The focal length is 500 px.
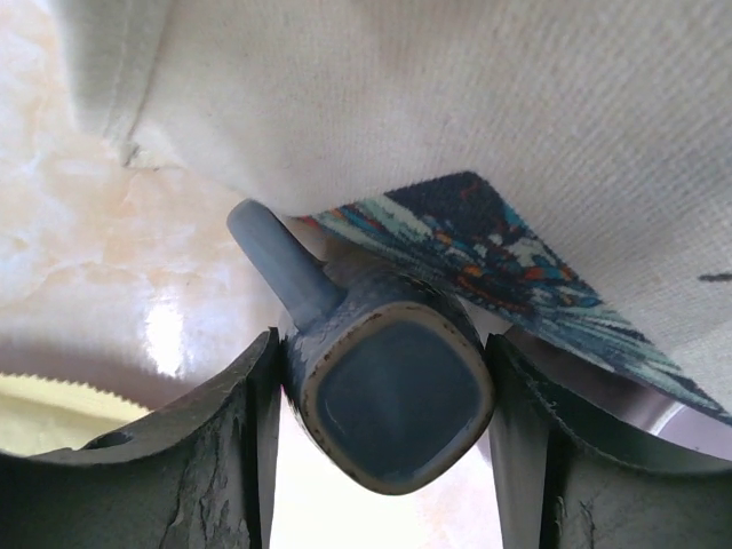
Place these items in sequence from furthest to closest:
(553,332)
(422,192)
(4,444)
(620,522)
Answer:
(4,444) > (553,332) > (422,192) > (620,522)

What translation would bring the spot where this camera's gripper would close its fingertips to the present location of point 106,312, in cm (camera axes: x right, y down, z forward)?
(-10.2, -0.8, 3.8)

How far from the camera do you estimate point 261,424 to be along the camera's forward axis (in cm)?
10.4

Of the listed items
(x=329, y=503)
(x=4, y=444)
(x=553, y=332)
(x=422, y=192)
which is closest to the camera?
(x=422, y=192)

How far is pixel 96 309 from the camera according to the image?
0.186 m

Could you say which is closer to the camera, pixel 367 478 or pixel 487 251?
pixel 487 251

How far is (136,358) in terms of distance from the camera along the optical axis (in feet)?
0.622

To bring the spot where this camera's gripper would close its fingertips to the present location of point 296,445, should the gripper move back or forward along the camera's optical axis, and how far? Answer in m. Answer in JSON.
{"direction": "forward", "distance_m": 0.054}

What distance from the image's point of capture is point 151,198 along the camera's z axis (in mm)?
187

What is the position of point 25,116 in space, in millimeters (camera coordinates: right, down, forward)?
(-116, -54, 178)

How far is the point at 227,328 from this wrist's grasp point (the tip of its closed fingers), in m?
0.077

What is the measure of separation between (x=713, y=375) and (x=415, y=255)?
0.063m

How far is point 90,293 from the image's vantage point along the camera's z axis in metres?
0.186

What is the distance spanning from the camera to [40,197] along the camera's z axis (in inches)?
7.12

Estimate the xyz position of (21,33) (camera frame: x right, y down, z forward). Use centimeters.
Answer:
(-11.7, -8.2, 17.7)

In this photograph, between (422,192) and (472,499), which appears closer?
(422,192)

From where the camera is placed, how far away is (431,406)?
114 millimetres

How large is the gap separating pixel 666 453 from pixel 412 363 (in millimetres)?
59

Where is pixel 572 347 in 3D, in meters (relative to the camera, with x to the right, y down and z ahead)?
(0.049, 0.017, 0.113)

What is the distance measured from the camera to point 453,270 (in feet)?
0.348

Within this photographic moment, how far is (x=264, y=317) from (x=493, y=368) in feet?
0.339

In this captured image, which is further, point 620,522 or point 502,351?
point 502,351

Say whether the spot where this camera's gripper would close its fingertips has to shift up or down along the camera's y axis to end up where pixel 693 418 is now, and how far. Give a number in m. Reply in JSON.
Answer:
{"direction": "down", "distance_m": 0.020}

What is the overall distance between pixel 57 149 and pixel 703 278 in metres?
0.198

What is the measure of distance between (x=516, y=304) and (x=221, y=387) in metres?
0.064

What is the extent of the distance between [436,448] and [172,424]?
0.060m

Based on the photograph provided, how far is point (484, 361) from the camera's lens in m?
0.117
